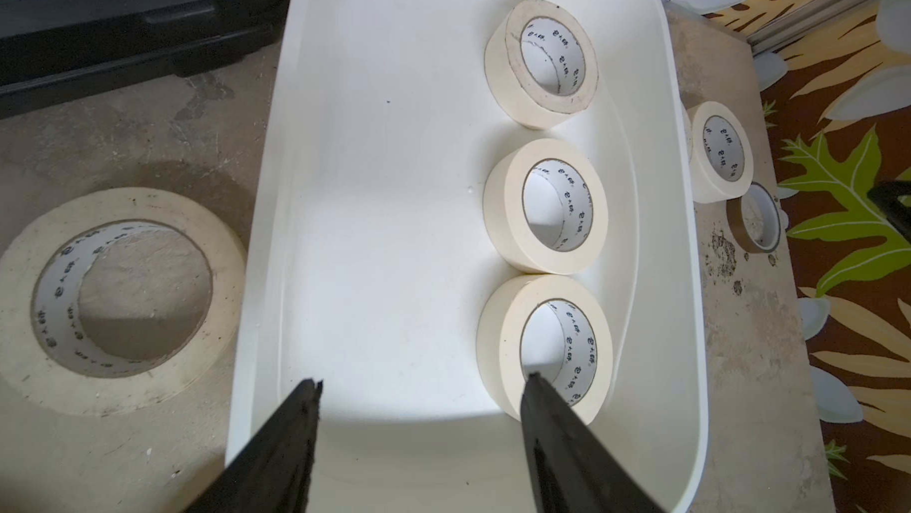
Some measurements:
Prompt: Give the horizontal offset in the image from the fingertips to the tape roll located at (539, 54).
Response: Should be 12.6 centimeters right.

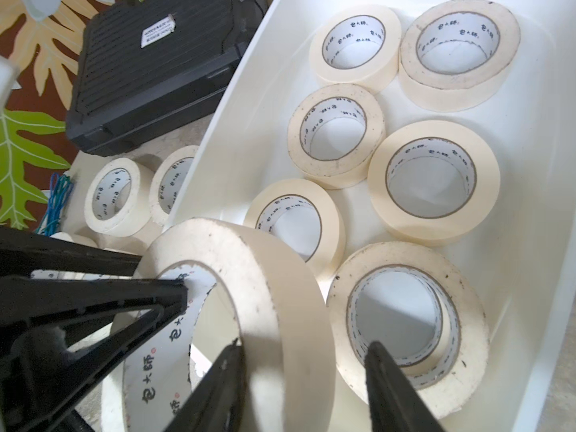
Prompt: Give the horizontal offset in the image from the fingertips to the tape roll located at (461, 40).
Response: Should be 19.3 centimeters right.

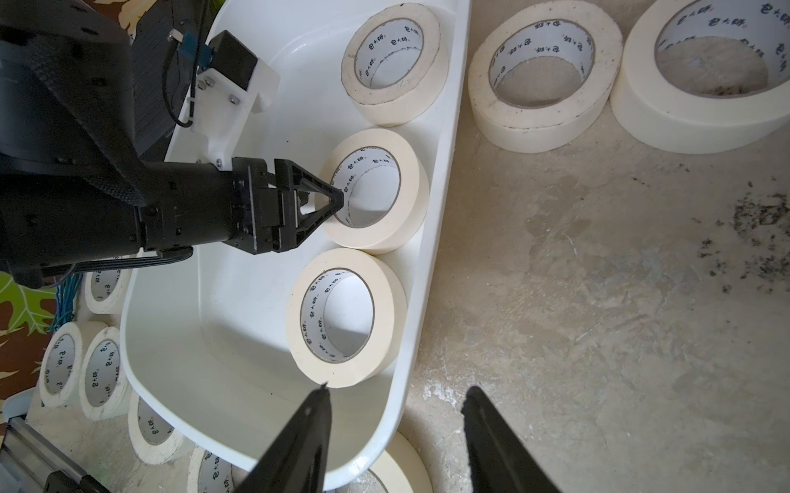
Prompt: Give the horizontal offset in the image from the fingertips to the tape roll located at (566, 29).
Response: Should be 14.8 centimeters right.

